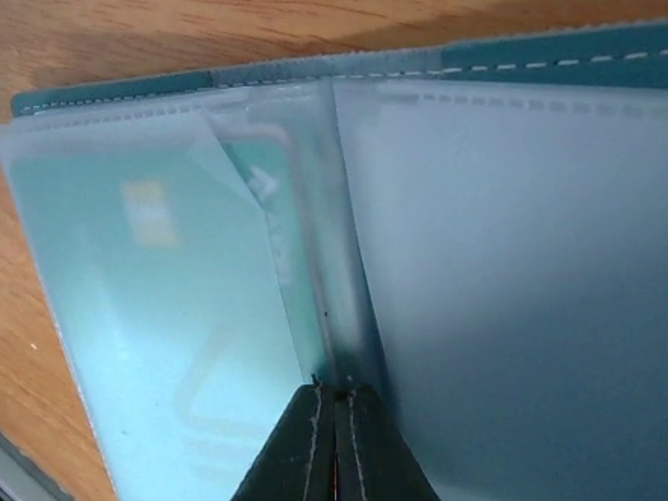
1. The point at (573, 298) — depth (centimetres)? Leave out the unit.
6.7
2. What's the camera's distance to the point at (3, 188) (centimetres)? Leave out the unit.
15.5
3. How far is the point at (535, 211) from where the picture was taken (centimetres)? Leave out the unit.
6.6
4. Looking at this photo, what's the depth of the point at (611, 370) (centimetres)? Leave out the unit.
6.9
